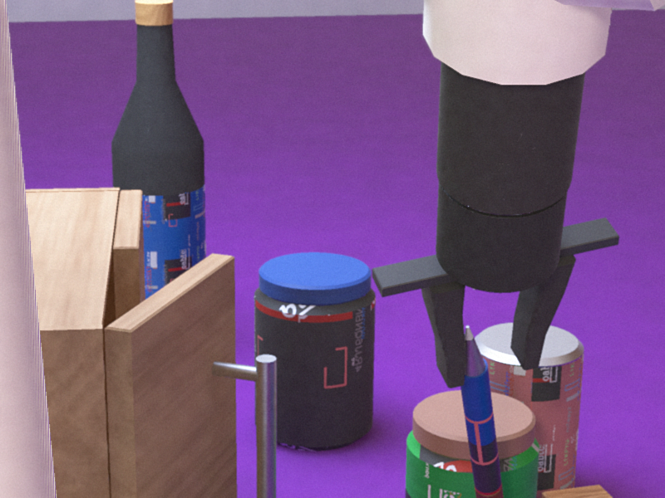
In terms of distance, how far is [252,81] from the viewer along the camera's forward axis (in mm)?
2396

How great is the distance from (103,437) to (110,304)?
25.2 centimetres

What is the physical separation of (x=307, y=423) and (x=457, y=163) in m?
0.46

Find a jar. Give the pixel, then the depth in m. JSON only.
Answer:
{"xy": [450, 451], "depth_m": 0.789}

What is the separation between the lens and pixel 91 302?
26.72 inches

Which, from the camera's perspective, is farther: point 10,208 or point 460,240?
point 460,240

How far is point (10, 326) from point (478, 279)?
1.208ft

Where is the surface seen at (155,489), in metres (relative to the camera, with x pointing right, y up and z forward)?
(-0.089, -0.121, 0.689)

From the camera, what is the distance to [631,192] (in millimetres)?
1714

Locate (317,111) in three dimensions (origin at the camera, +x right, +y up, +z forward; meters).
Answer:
(-0.024, 0.217, 2.160)

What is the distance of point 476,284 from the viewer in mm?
600

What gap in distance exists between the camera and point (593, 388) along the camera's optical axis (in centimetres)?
112.1

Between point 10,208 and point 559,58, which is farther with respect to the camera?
point 559,58

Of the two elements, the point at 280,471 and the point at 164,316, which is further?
the point at 280,471

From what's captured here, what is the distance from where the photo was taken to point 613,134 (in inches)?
79.73

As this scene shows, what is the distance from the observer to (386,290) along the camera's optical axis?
60.6cm

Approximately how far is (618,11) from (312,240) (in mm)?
2053

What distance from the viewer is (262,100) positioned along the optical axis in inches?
88.32
